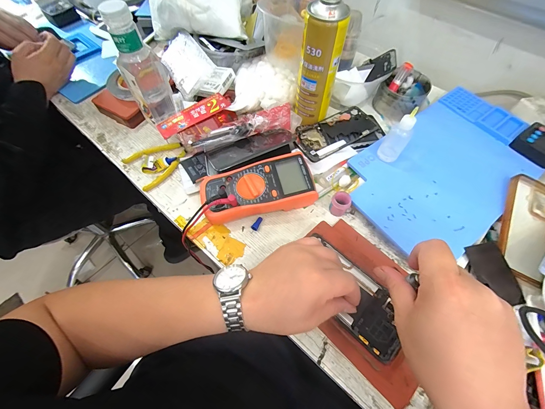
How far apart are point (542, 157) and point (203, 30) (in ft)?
2.265

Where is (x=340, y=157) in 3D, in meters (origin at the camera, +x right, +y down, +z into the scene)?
(0.125, -0.086, 0.470)

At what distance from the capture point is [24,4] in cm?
72.2

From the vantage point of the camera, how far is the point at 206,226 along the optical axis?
416 millimetres

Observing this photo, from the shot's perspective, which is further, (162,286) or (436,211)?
(436,211)

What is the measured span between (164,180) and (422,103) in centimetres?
52.2

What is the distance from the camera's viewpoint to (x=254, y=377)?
0.452m

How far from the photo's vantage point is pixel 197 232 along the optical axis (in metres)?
0.413

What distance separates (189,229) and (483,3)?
2.400ft

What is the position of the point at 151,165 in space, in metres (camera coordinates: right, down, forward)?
(-0.220, -0.071, 0.464)

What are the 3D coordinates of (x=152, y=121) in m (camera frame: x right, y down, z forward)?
(-0.239, -0.164, 0.506)

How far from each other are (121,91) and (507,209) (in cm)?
74.6

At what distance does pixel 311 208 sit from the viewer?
430 mm

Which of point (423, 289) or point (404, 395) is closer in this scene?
point (423, 289)

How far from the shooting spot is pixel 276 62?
0.512 meters

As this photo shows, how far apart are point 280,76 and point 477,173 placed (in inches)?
15.57

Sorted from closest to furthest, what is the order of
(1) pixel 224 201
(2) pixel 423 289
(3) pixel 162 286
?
(2) pixel 423 289 < (3) pixel 162 286 < (1) pixel 224 201

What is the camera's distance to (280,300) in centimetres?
25.0

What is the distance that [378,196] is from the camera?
0.413 meters

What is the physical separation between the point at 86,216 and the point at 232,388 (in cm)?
59.1

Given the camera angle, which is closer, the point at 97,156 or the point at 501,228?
the point at 501,228

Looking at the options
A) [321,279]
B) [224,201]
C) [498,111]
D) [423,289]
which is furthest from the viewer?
[498,111]

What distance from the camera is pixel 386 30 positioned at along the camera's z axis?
693mm
